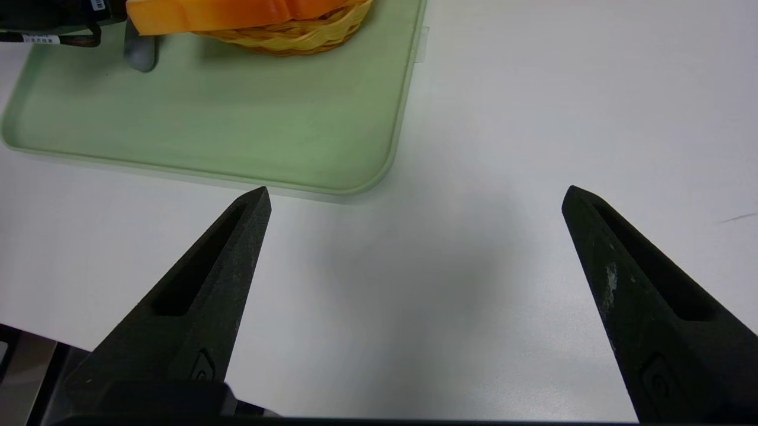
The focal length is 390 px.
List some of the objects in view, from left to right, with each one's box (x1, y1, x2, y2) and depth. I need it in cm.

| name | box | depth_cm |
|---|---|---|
| green tray | [1, 0, 425, 195] | 28.1 |
| gray utensil | [124, 18, 158, 73] | 32.2 |
| wicker basket | [195, 0, 374, 56] | 25.9 |

